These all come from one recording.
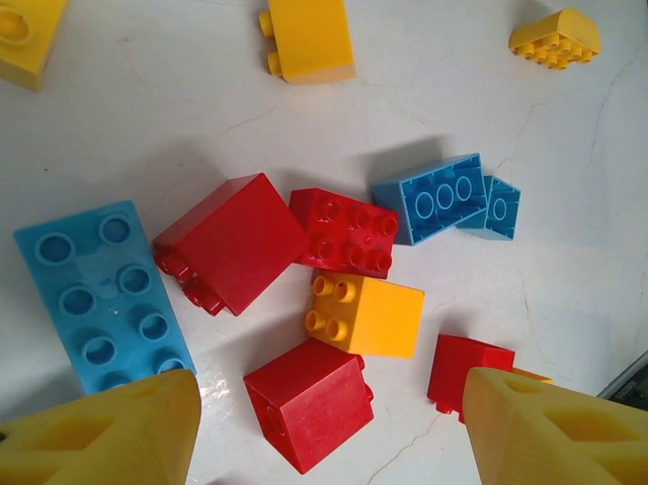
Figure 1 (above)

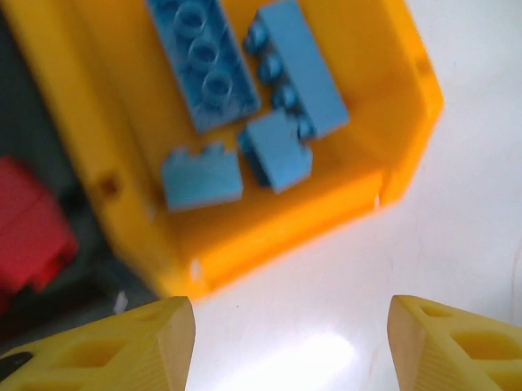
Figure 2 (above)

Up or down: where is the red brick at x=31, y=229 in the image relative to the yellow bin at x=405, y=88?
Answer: down
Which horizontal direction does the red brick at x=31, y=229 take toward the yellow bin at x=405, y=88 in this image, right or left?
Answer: right
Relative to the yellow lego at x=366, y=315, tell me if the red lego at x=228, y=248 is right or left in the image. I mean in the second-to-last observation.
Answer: left
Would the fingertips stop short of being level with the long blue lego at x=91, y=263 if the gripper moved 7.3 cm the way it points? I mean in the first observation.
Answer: no
